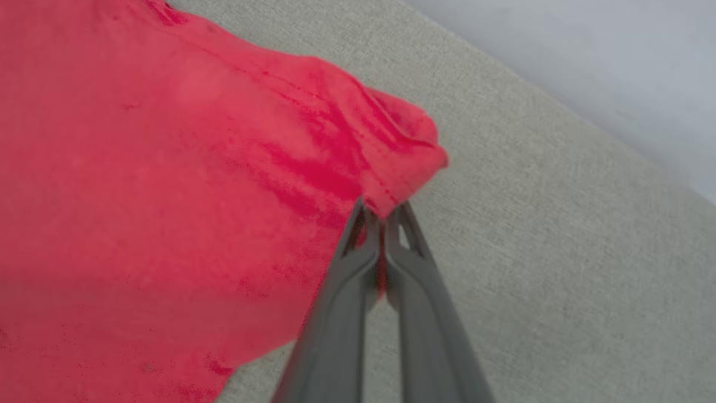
estimated depth of the point at <612, 99>: 13.1 in
more remote of the point at <99, 392> and the point at <474, 150>: The point at <474, 150>
closest to lens, the point at <85, 210> or the point at <369, 28>: The point at <85, 210>
distance from camera to the point at <512, 171>: 8.4 in
the point at <559, 207> camera distance: 8.5 in
